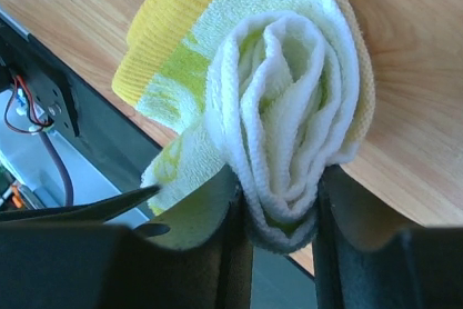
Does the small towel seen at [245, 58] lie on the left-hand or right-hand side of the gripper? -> left
